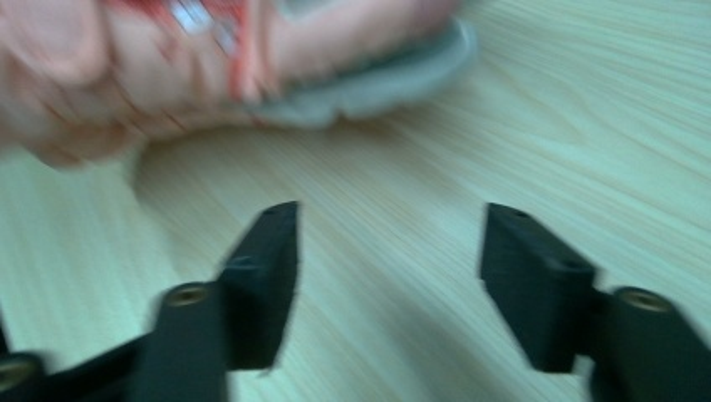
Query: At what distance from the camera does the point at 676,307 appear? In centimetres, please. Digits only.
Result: 6.4
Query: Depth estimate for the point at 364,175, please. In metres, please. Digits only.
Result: 0.174
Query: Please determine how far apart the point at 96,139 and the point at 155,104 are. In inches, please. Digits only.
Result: 1.5
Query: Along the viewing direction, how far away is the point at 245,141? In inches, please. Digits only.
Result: 7.8
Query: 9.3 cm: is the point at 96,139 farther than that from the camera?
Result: yes
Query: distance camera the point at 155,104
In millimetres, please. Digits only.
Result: 150
